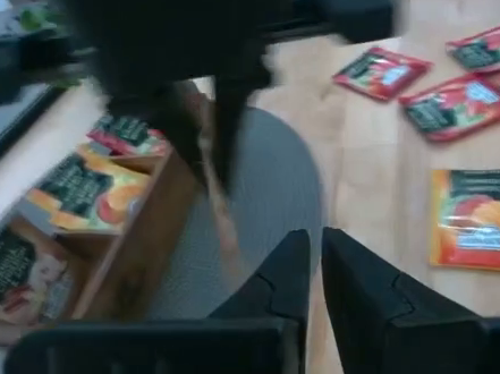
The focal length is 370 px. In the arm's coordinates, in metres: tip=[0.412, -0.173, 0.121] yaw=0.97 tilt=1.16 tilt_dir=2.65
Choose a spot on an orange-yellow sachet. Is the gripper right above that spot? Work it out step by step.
Orange-yellow sachet: pixel (493, 220)
Spot straight below the gripper: (355, 370)
Offset right in the image ≈ 0.096 m
Offset up in the image ≈ 0.073 m
Image right, in the arm's axes = (cos(yaw), sin(yaw)) = (cos(0.97), sin(0.97)) = (0.565, 0.825)
Image up, in the arm's axes = (-sin(yaw), cos(yaw)) = (-0.825, 0.565)
Move = offset right · image right + offset up · image up = 0.096 · (0.565, 0.825) + 0.073 · (-0.825, 0.565) = (-0.006, 0.120) m
Target = tip + move = (0.412, -0.173) + (-0.006, 0.120) = (0.406, -0.053) m
Distance to move = √((-0.006)² + 0.120²) = 0.120 m
Lined up (within 0.02 m)? 0.120 ≥ 0.02, so no
